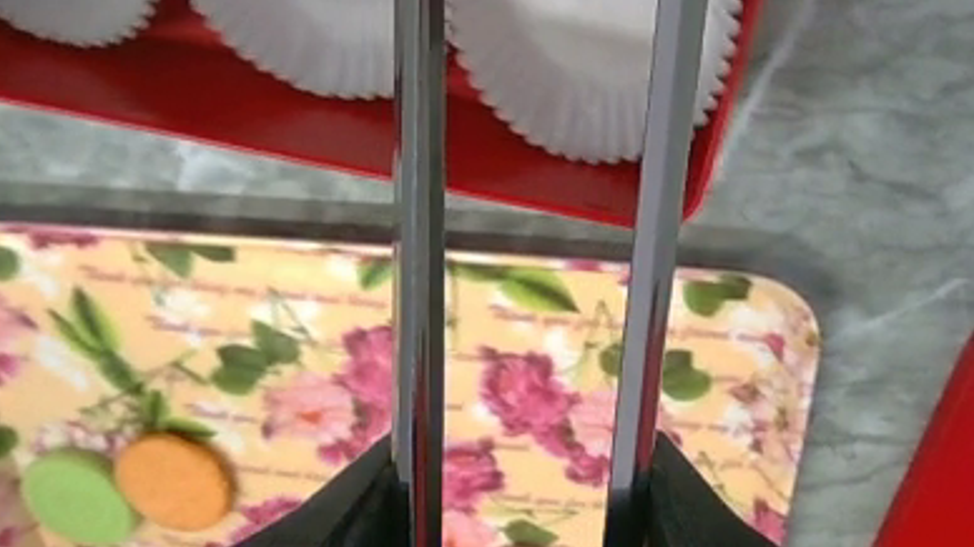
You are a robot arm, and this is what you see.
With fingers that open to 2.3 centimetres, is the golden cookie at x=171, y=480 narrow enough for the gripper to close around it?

no

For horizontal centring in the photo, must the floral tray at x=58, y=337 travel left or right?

right

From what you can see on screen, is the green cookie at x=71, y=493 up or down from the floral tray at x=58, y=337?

down

